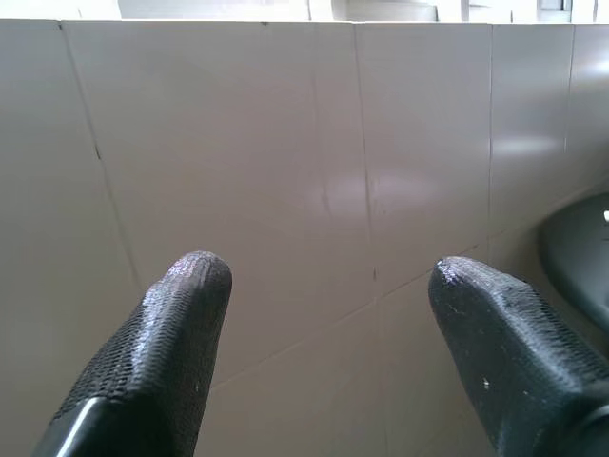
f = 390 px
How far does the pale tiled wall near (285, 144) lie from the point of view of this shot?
10.7 in

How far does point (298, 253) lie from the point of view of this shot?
11.8 in

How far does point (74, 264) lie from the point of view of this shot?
8.2 in

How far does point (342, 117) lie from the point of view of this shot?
11.6 in

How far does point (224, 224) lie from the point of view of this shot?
10.1 in

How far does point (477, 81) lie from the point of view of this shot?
15.4 in

